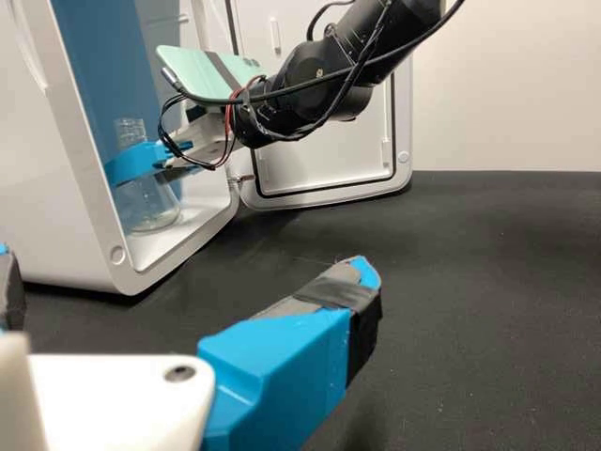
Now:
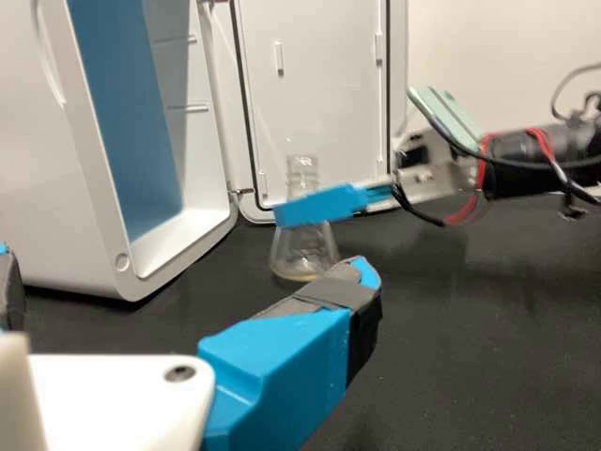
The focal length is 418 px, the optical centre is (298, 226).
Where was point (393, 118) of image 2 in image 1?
[398, 96]
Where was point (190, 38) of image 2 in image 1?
[181, 17]
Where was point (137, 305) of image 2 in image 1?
[136, 299]
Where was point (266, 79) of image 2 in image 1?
[263, 57]
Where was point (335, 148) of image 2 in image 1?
[338, 130]
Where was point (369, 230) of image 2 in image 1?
[375, 214]
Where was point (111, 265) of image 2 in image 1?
[106, 258]
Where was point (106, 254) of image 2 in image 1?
[100, 247]
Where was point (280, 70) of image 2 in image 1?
[277, 49]
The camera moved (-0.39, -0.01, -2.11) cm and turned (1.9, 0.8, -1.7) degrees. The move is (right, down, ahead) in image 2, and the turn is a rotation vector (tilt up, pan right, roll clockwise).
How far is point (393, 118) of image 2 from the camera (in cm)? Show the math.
Same point in image 1: (398, 96)
Lens distortion: small
With the camera's turn undone = (398, 96) rotated by (-1.9, -0.8, 1.7) degrees = (394, 114)
Shift in y = 114 - 118 = -4 px, too small to triangulate
Depth by eye: about 61.5 cm
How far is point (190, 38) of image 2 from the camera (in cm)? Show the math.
Same point in image 1: (181, 17)
Lens distortion: small
With the camera's turn undone = (181, 17) rotated by (-1.9, -0.8, 1.7) degrees = (183, 30)
Shift in y = 30 - 38 = -8 px, too small to triangulate
Depth by eye: about 55.1 cm
